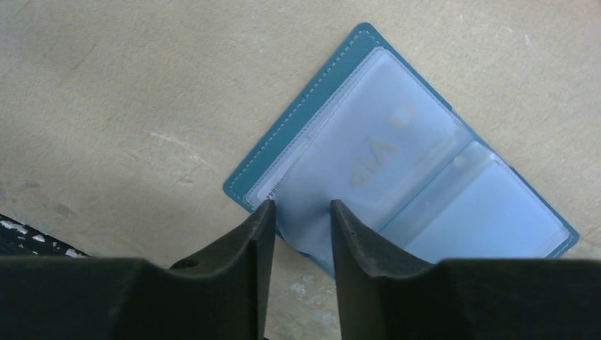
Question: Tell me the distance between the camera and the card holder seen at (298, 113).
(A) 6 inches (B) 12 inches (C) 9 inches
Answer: (A) 6 inches

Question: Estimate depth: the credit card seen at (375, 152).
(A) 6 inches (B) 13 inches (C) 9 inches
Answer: (A) 6 inches

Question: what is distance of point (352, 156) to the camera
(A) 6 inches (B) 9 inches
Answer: (A) 6 inches

